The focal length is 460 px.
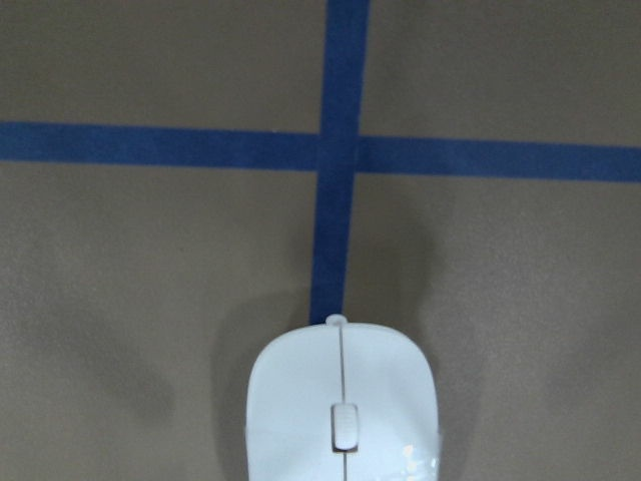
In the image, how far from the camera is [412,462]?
13.5 cm

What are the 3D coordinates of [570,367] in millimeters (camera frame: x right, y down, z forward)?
(83, 42, 155)

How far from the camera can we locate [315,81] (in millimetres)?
115

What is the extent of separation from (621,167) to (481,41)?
5.5 centimetres

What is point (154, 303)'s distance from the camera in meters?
0.14

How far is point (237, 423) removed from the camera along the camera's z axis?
0.15 m

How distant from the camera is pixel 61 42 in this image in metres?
0.11

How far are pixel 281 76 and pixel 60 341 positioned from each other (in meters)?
0.10

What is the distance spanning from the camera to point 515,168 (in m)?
0.13

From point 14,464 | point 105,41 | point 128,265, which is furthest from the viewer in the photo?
point 14,464

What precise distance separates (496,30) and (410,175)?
0.133 ft

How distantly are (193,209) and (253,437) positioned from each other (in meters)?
0.07

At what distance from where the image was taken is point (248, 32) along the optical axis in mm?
110

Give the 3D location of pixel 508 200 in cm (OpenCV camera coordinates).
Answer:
(5.3, -1.2, 13.0)

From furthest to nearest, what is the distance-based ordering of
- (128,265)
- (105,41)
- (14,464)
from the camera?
(14,464)
(128,265)
(105,41)

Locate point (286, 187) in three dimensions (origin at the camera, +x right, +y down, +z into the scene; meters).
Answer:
(-0.009, -0.015, 0.125)

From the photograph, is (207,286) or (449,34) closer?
(449,34)

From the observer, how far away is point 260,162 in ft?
0.40

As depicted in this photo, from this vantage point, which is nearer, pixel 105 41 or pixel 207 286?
pixel 105 41

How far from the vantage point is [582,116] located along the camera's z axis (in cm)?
12.3

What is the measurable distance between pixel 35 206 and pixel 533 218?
13.6cm

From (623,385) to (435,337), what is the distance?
72 mm

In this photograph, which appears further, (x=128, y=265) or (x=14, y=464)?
(x=14, y=464)
